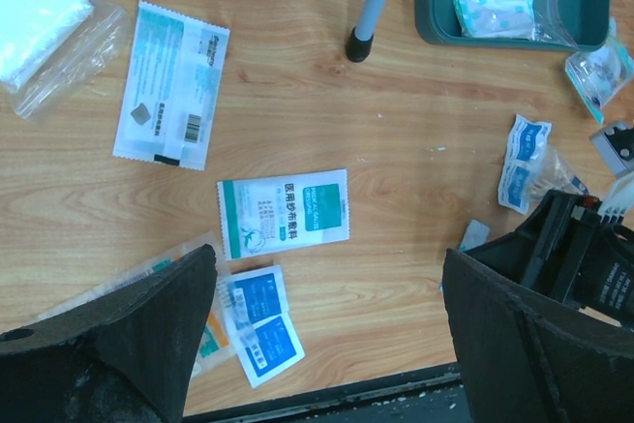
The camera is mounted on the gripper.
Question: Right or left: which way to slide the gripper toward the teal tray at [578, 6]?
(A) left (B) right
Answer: (B) right

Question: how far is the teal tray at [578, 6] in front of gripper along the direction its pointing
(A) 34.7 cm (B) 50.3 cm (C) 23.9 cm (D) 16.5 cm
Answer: (A) 34.7 cm

